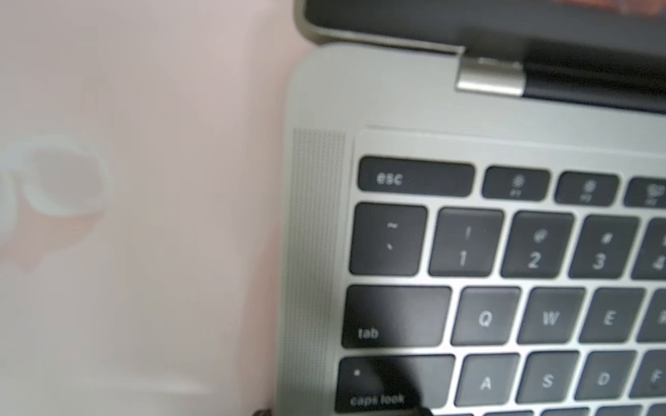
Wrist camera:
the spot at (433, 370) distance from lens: 8.2 centimeters
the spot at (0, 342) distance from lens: 7.5 centimeters
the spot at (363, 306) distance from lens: 7.4 centimeters
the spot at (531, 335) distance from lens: 8.4 centimeters
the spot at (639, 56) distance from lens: 6.5 centimeters
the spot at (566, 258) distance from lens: 8.0 centimeters
